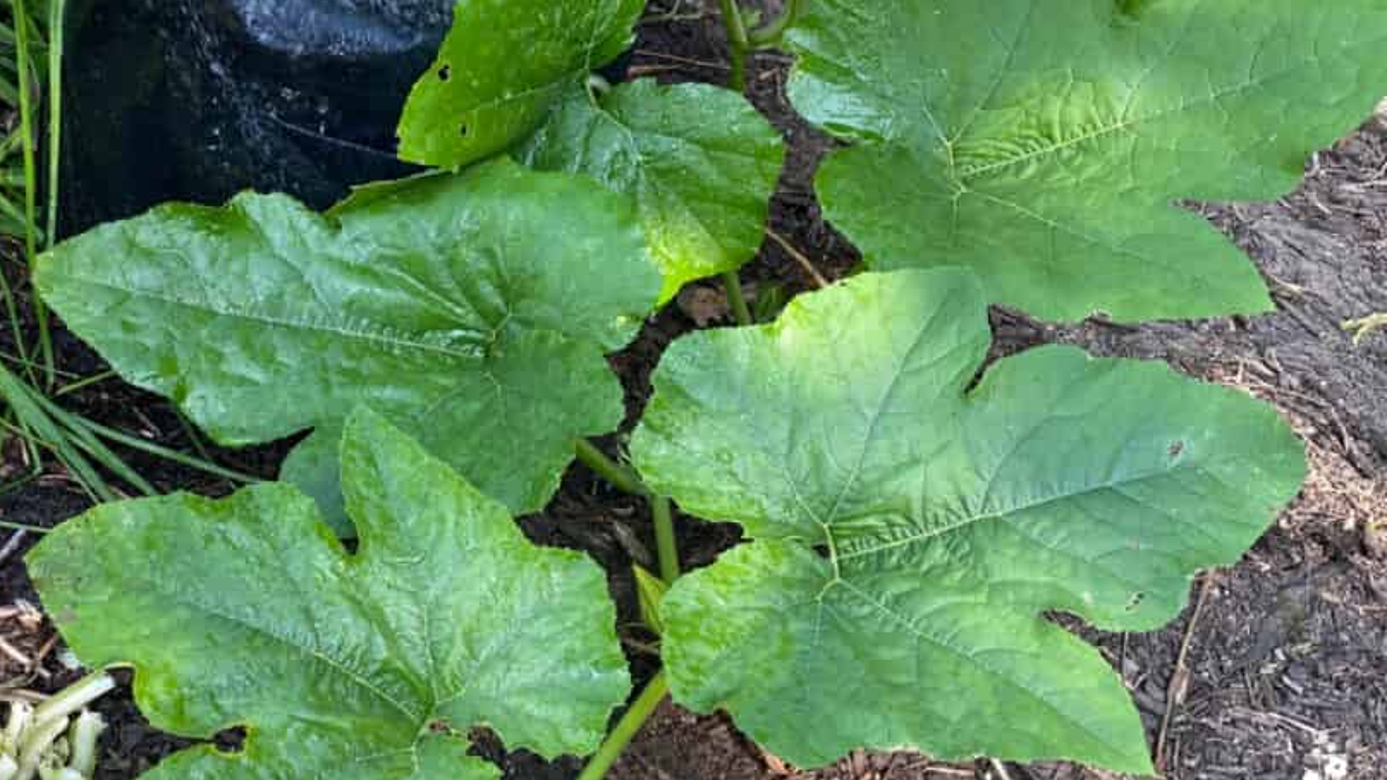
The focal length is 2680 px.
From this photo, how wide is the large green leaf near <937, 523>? ~0.22 m
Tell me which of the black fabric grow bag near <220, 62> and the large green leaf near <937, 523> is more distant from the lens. the black fabric grow bag
